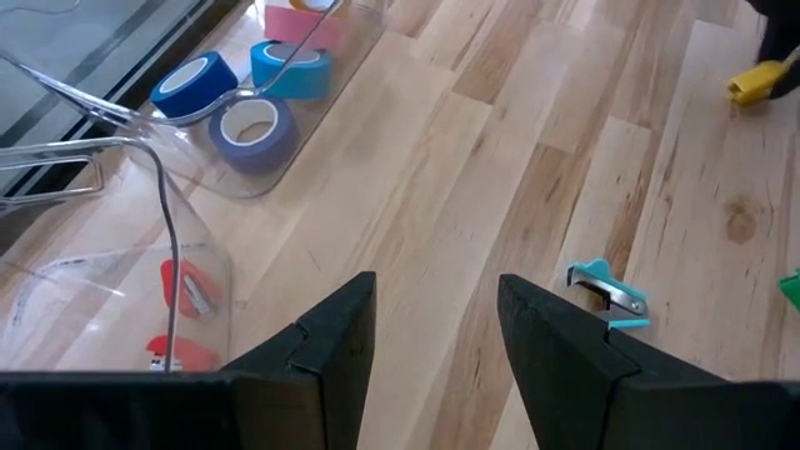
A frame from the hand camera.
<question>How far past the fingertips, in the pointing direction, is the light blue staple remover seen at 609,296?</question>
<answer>0.128 metres</answer>
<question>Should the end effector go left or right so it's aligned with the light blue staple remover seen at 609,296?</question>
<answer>right</answer>
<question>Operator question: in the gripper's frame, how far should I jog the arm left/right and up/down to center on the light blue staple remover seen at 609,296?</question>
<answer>0.119 metres right; 0.071 metres down</answer>
